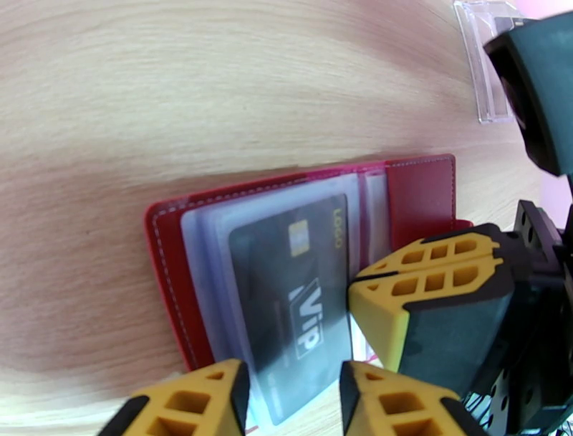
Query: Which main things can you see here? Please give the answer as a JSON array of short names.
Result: ["red card holder", "grey card", "yellow and black gripper fingers", "clear plastic item", "table"]
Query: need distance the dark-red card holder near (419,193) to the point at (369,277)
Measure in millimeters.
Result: About 54 mm apart.
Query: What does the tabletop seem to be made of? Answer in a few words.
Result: Light wood or wood-look laminate
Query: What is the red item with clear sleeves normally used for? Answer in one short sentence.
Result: It is used to hold and protect cards.
